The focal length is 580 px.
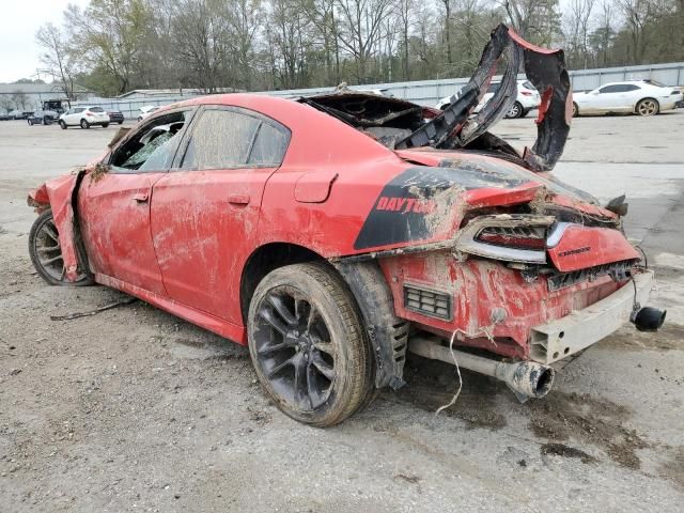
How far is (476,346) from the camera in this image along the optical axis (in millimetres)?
2611

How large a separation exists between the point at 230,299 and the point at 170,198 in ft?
2.52

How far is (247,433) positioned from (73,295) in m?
2.95

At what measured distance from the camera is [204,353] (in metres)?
3.83

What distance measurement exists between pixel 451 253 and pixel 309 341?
935 millimetres

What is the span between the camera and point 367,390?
2.74m

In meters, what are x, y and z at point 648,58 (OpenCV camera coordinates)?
(25.27, -16.36, 47.50)

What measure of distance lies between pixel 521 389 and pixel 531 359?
0.42 ft

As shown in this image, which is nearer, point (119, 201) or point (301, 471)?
point (301, 471)

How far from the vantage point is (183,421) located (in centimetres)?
301

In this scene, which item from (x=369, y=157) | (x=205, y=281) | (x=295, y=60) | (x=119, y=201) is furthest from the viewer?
(x=295, y=60)

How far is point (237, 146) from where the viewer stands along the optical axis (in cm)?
330

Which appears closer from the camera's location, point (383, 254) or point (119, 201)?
point (383, 254)

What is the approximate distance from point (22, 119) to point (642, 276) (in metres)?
79.9

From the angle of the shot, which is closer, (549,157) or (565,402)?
(565,402)

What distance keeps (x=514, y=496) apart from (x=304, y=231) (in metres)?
1.47

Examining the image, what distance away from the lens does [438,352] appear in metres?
2.72

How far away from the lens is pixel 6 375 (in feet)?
11.8

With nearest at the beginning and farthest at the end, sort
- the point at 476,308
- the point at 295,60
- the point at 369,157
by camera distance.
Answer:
the point at 476,308
the point at 369,157
the point at 295,60

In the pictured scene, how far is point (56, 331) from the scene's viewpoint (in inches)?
168

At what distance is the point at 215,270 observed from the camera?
3314mm

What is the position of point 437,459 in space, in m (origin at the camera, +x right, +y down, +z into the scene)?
(0.44, 0.92, 2.63)

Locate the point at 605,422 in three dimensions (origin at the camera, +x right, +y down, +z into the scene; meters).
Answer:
(1.32, 0.83, 2.88)
